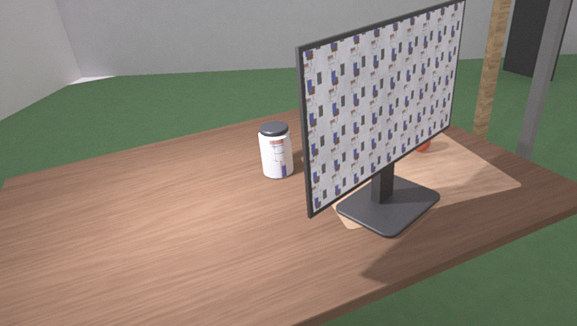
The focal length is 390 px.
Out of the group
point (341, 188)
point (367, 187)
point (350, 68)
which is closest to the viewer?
point (350, 68)

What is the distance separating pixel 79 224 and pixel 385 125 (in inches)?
30.84

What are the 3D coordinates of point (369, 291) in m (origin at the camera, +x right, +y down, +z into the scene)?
(0.148, 0.237, 0.714)

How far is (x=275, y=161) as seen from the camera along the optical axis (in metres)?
1.051

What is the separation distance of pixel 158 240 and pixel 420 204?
61.5cm

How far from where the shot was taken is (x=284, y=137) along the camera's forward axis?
102.7cm

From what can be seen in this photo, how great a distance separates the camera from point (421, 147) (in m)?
1.117

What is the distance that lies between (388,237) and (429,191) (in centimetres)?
20.4

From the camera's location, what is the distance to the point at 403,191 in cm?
96.4

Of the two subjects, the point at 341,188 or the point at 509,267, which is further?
the point at 509,267

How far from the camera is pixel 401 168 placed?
3.539 ft

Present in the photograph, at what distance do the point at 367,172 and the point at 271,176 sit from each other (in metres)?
0.333

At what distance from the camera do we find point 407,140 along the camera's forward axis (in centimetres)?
90.0

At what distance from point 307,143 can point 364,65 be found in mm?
182

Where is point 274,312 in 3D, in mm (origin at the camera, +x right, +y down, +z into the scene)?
(-25, 267, 691)

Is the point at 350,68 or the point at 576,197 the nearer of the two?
the point at 350,68

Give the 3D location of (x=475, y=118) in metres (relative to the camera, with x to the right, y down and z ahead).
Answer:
(1.176, -0.281, 2.443)

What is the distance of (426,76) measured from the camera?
2.831 ft

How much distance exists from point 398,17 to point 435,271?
49.6 centimetres

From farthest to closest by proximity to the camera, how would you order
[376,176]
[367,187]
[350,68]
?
[367,187]
[376,176]
[350,68]

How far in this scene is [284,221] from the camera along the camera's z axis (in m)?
0.917

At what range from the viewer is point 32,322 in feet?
2.352
